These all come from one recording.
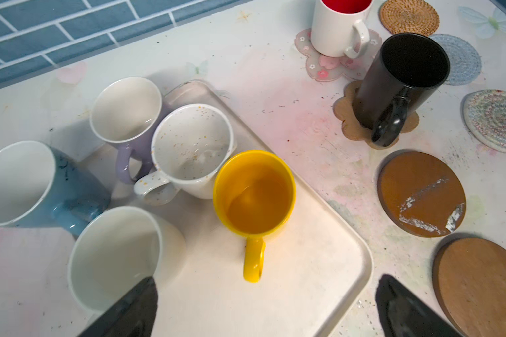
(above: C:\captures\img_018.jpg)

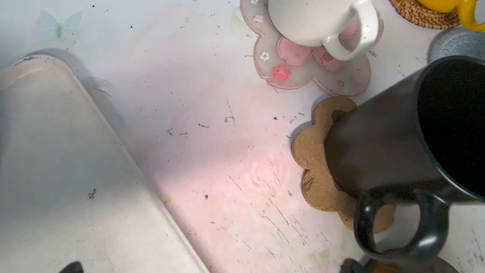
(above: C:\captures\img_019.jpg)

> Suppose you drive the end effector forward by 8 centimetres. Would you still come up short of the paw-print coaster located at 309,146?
Yes
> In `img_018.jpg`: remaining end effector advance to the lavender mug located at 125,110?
About 24.8 centimetres
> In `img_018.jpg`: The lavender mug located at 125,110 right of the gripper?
No
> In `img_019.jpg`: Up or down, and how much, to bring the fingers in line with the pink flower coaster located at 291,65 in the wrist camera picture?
1.2 centimetres up
